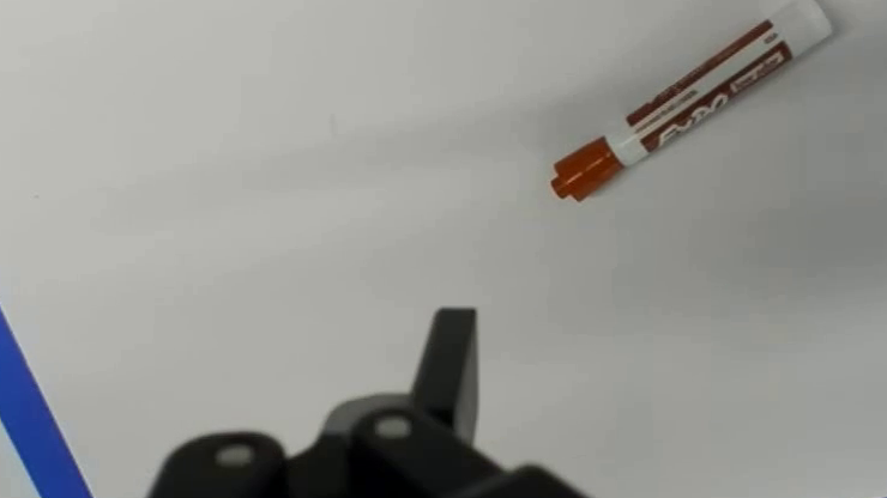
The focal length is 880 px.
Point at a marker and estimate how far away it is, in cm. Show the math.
Position in the image: (796, 26)
Endpoints: (556, 192), (823, 10)
Size in pixels = √((823 − 556)² + (192 − 10)²) = 323 px
Actual size ≈ 12.1 cm
Depth = focal length × actual size ÷ size in pixels = 880 × 12.1 ÷ 323 = 33.0 cm
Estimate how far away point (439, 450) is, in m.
0.110
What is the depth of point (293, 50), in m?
0.334
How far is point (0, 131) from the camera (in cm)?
34.3
